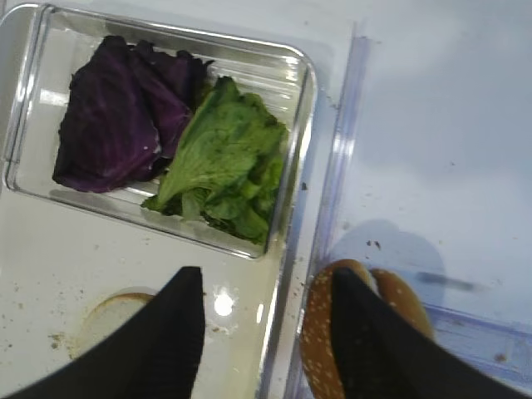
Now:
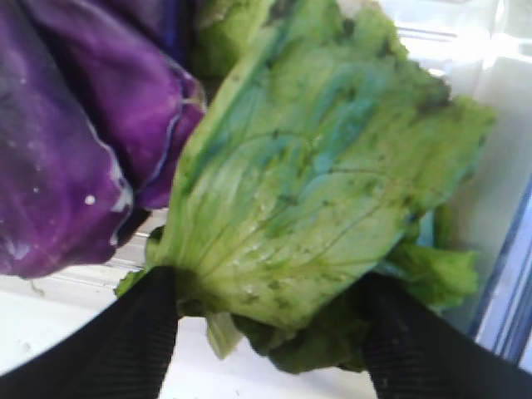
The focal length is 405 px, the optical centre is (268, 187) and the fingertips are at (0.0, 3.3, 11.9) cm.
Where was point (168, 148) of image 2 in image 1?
[177, 132]
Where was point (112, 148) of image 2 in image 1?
[157, 129]
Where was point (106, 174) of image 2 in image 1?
[153, 138]
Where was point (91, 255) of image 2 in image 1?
[139, 174]
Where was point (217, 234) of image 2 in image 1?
[192, 163]
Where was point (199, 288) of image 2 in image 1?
[183, 180]
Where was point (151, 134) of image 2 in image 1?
[172, 126]
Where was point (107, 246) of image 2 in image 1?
[147, 169]
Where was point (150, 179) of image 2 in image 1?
[168, 143]
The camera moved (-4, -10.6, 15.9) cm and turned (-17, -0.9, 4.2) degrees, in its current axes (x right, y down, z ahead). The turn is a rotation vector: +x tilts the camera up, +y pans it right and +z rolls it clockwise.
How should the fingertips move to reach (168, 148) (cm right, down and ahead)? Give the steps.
Match in image 1: (177, 132)
Lens distortion: small
Without the rotation = (177, 132) rotated by (17, 0.9, -4.2) degrees = (167, 9)
Shift in y = 9 - 148 = -139 px
Pixels from centre = 9 - 187 = -178 px
Depth = (focal length * move down - pixels from centre * move ahead) / shift = (405 * (-10.6) - (-178) * 15.9) / (-139) = (-4293 - (-2830.2)) / (-139) = -1462.8 / (-139) = 10.5 cm
Right of the camera = (x - centre x) * depth / focal length = (168 - 268) * 10.5 / 405 = -2.6 cm
Down from the camera = (y - centre y) * depth / focal length = (148 - 187) * 10.5 / 405 = -1.0 cm
From the fingertips = (right, down, depth) - fingertips = (-2.6, -1.0, 10.5) - (0.0, 3.3, 11.9) = (-2.6, -4.3, -1.4) cm
Would the fingertips close on that exact spot? no
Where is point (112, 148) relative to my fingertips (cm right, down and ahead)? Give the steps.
Match in image 1: (157, 129)
Lens distortion: small
Without the rotation = (157, 129) rotated by (17, 0.9, -4.2) degrees = (145, 7)
Shift in y = 7 - 148 = -141 px
Pixels from centre = 7 - 187 = -180 px
Depth = (focal length * move down - pixels from centre * move ahead) / shift = (405 * (-10.6) - (-180) * 15.9) / (-141) = (-4293 - (-2862)) / (-141) = -1431 / (-141) = 10.1 cm
Right of the camera = (x - centre x) * depth / focal length = (112 - 268) * 10.1 / 405 = -3.9 cm
Down from the camera = (y - centre y) * depth / focal length = (148 - 187) * 10.1 / 405 = -1.0 cm
From the fingertips = (right, down, depth) - fingertips = (-3.9, -1.0, 10.1) - (0.0, 3.3, 11.9) = (-3.9, -4.3, -1.8) cm
Would the fingertips close on that exact spot? no
